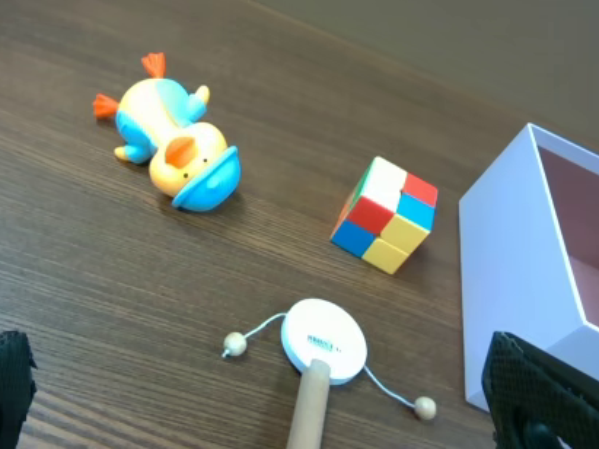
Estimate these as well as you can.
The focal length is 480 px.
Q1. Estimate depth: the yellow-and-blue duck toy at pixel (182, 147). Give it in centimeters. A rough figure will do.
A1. 28 cm.

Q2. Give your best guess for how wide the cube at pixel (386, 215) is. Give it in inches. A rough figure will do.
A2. Somewhere near 2 in.

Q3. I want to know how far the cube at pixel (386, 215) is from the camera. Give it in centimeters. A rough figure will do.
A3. Its depth is about 30 cm.

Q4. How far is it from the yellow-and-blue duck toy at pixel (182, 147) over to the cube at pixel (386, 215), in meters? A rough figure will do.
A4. They're about 0.13 m apart.

